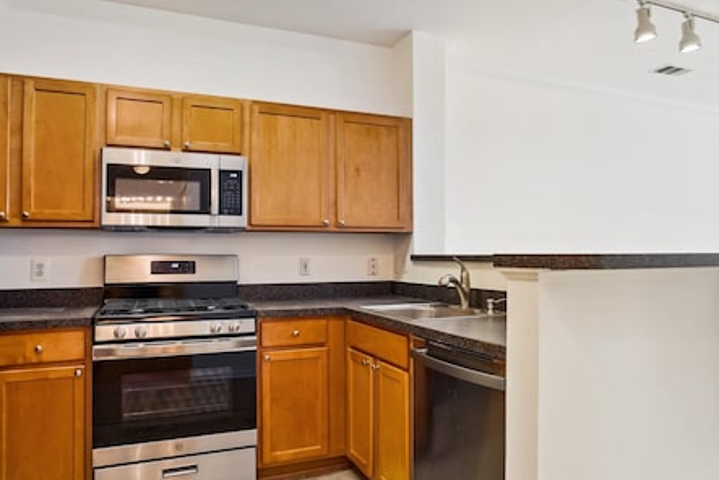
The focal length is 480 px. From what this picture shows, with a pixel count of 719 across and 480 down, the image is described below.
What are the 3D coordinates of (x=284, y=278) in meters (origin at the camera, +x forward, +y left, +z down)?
(3.12, 0.49, 0.25)

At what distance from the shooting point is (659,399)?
4.80 feet

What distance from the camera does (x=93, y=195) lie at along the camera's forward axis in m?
2.47

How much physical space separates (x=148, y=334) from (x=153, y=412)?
379 millimetres

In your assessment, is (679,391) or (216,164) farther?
(216,164)

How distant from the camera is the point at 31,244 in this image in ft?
8.50

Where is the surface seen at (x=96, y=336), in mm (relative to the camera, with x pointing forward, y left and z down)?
(2133, 1197, 442)

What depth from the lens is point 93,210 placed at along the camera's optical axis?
97.1 inches

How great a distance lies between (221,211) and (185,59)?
3.31 ft

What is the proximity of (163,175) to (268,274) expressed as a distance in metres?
0.89

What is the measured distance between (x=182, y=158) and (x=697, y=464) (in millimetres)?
2567

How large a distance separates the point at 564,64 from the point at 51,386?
3935 mm

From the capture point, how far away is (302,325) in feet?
8.41

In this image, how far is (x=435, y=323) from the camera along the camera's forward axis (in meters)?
1.96

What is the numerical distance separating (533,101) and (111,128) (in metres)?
3.13

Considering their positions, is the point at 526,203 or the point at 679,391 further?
the point at 526,203

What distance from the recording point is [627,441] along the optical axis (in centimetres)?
140

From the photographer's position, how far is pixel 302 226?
9.49 ft

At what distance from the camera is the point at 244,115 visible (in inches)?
110

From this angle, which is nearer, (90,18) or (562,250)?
(90,18)

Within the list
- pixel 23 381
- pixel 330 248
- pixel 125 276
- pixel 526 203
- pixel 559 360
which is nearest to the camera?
pixel 559 360

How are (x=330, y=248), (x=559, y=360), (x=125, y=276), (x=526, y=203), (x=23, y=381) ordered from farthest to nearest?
(x=526, y=203)
(x=330, y=248)
(x=125, y=276)
(x=23, y=381)
(x=559, y=360)

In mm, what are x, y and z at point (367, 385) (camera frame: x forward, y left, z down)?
(2369, -38, 728)
